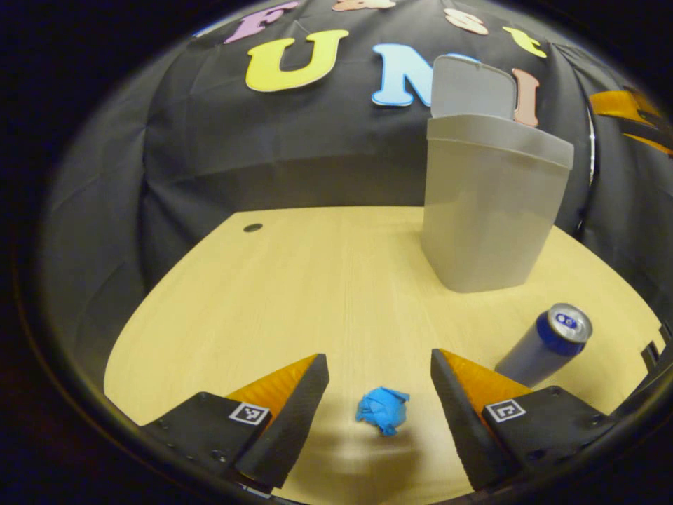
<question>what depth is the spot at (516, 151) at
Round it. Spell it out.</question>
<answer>eighteen centimetres</answer>
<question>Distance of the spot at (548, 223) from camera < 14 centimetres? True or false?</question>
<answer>false</answer>
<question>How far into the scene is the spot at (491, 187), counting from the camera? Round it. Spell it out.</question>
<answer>twenty-two centimetres</answer>
